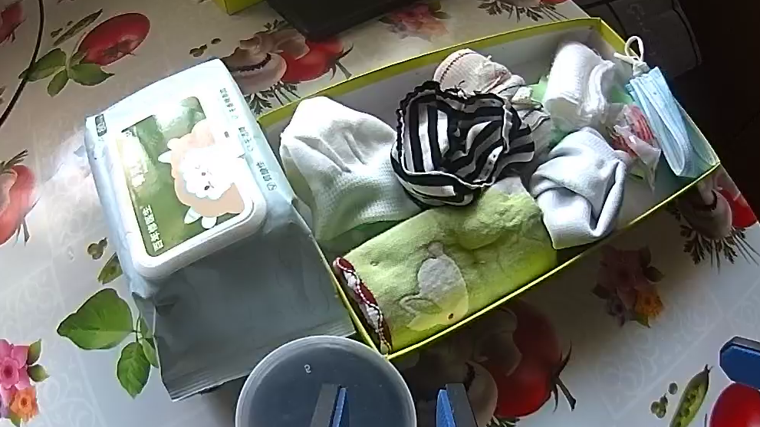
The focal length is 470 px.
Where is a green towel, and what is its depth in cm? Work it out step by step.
Location: (431, 271)
Edge pixels: (422, 212), (474, 312)
Size in pixels = sqrt((474 - 422)**2 + (312 - 212)**2) = 113 px
True size ~ 5.6 cm
Depth = focal length * true size / size in pixels = 470 * 5.6 / 113 = 23.3 cm
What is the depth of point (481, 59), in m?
0.266
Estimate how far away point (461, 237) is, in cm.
23.0
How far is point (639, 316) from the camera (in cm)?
26.3
